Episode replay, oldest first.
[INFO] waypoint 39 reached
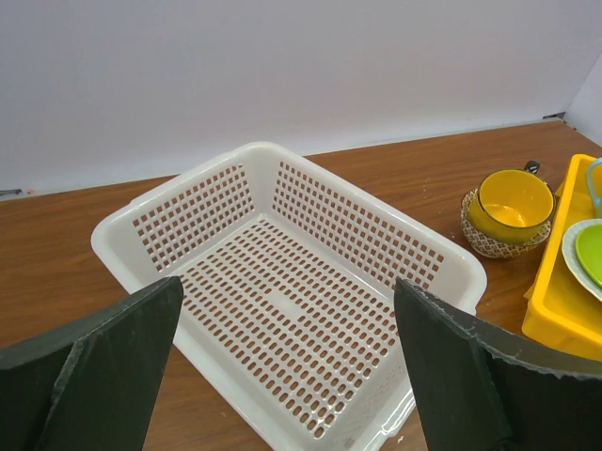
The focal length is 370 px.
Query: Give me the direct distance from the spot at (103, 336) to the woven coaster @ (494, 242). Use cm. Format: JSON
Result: {"value_cm": 47.1}
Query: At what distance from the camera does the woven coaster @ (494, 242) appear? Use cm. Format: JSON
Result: {"value_cm": 46.3}
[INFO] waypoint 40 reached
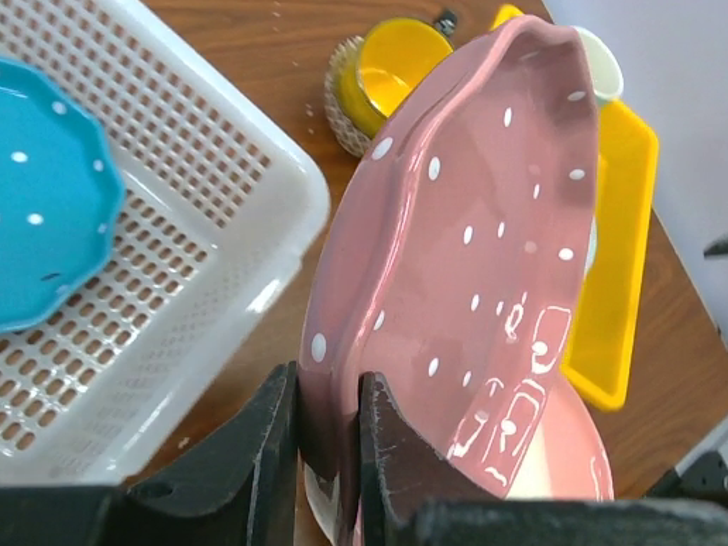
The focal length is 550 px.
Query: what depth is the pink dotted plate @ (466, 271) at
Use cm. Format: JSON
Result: {"value_cm": 19.5}
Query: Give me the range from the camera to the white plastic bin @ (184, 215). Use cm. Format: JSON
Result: {"value_cm": 39.8}
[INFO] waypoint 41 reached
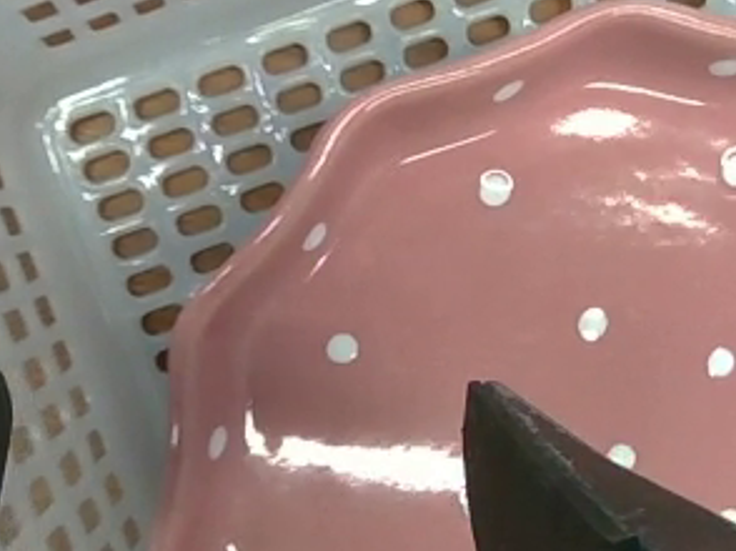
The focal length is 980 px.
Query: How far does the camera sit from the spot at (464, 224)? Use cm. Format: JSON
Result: {"value_cm": 19.9}
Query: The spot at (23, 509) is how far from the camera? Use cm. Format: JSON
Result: {"value_cm": 17.5}
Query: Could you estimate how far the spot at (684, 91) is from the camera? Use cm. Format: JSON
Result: {"value_cm": 20.0}
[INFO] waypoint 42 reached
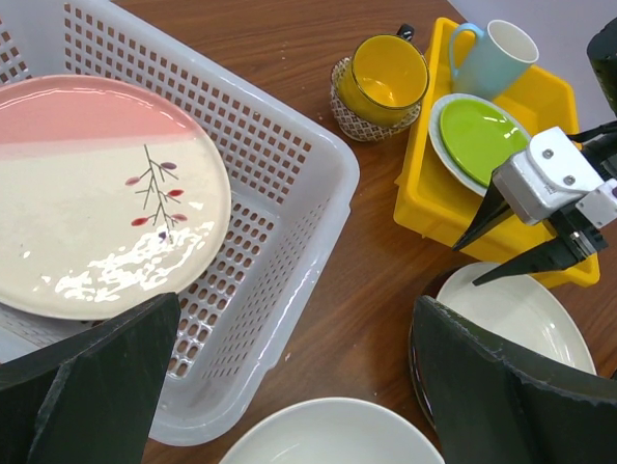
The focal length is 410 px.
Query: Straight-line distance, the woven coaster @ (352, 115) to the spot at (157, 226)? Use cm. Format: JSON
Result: {"value_cm": 24.4}
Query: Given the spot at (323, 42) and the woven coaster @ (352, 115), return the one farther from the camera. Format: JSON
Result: {"value": "spot at (323, 42)"}
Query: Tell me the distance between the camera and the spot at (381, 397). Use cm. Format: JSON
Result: {"value_cm": 36.5}
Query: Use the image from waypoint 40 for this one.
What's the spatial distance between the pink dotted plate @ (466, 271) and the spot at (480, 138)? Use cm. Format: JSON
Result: {"value_cm": 4.5}
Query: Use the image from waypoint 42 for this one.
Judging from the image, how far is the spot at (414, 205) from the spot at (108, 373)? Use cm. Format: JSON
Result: {"value_cm": 35.6}
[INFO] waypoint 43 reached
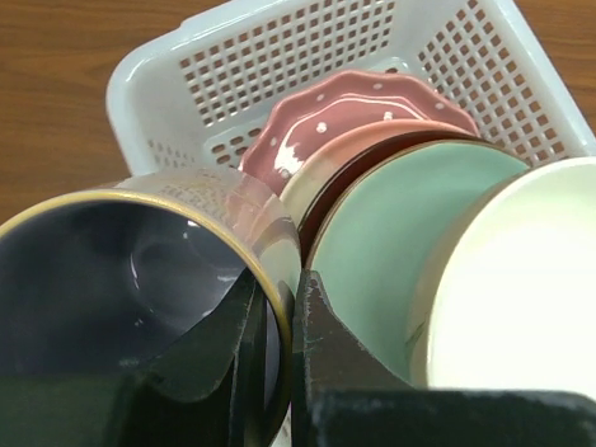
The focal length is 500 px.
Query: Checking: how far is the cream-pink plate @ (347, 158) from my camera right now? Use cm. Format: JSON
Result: {"value_cm": 31.1}
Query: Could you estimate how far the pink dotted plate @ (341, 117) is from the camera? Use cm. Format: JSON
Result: {"value_cm": 35.7}
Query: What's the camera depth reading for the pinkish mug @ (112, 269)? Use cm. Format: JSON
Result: {"value_cm": 16.7}
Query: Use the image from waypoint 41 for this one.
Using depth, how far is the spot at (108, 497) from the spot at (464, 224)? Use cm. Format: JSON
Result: {"value_cm": 9.6}
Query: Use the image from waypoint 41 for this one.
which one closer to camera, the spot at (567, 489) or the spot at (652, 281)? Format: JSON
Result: {"value": "spot at (567, 489)"}
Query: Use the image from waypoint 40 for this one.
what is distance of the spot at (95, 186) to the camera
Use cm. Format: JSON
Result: {"value_cm": 36.4}
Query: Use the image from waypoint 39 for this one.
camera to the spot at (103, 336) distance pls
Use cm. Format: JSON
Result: {"value_cm": 9.1}
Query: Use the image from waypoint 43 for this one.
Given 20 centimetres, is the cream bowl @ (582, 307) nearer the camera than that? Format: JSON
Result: {"value": false}
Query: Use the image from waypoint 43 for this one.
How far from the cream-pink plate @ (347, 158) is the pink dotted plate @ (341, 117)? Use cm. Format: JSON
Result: {"value_cm": 5.8}
